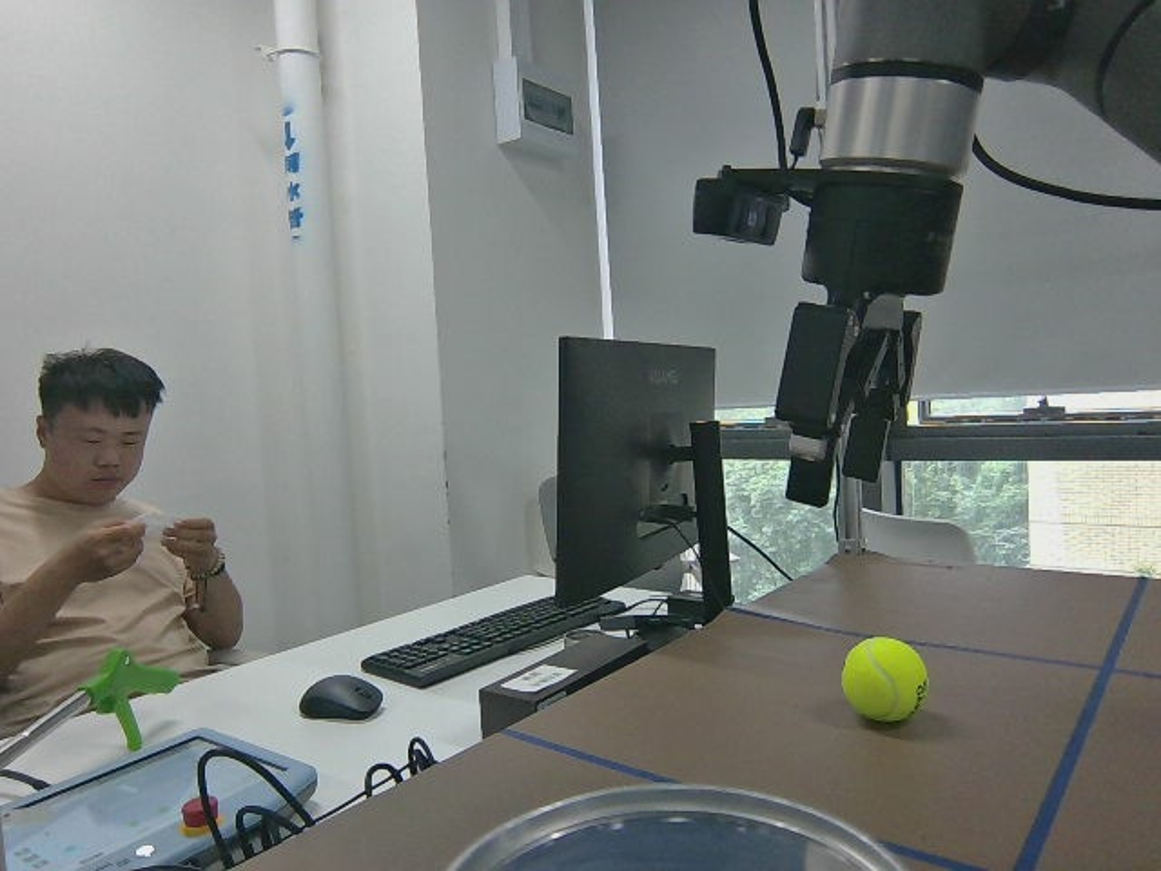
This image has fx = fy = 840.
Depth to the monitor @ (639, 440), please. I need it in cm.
I'd say 111.6 centimeters.
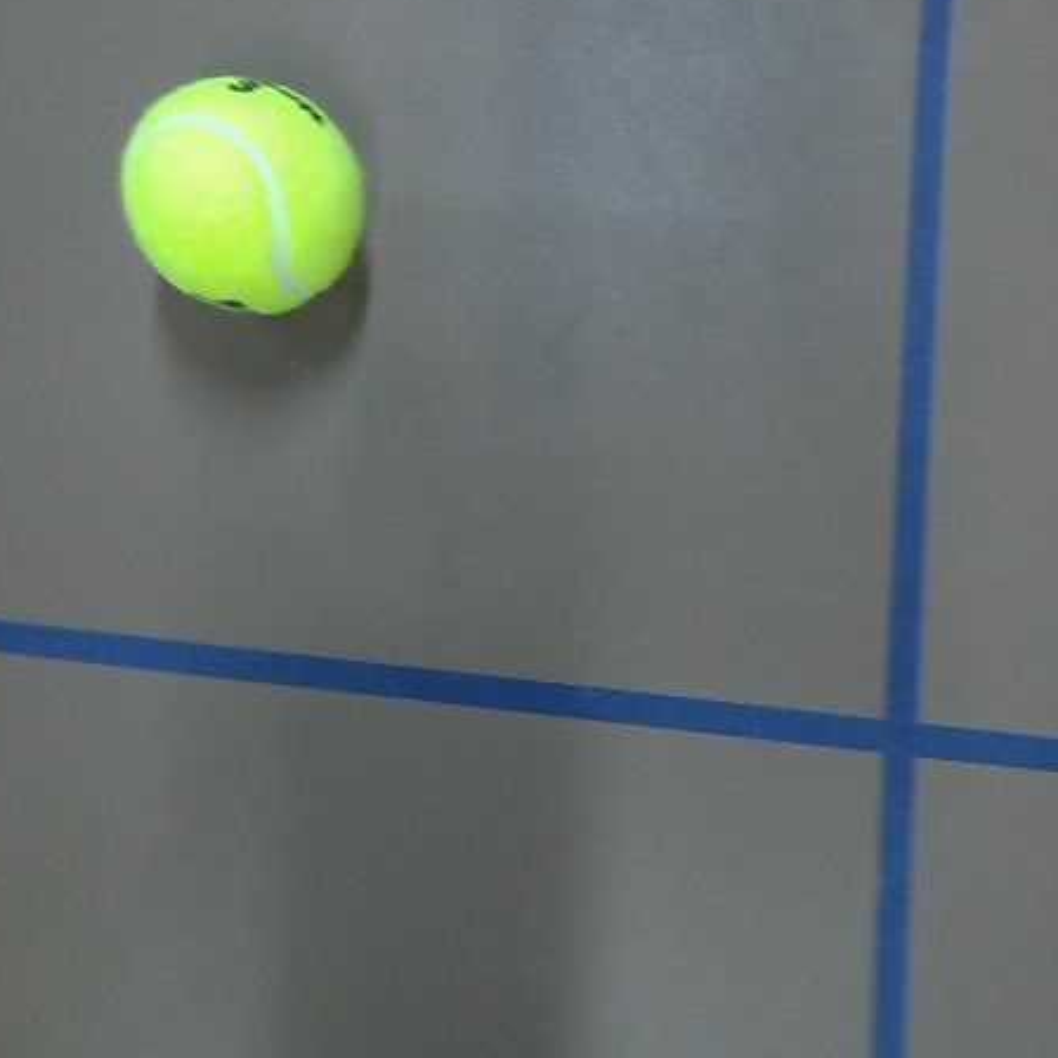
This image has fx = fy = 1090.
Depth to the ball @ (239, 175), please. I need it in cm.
I'd say 29.8 centimeters.
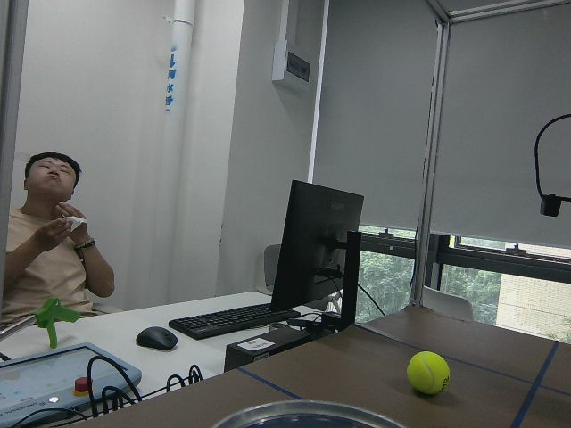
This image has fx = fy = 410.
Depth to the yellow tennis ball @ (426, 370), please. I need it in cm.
I'd say 67.3 centimeters.
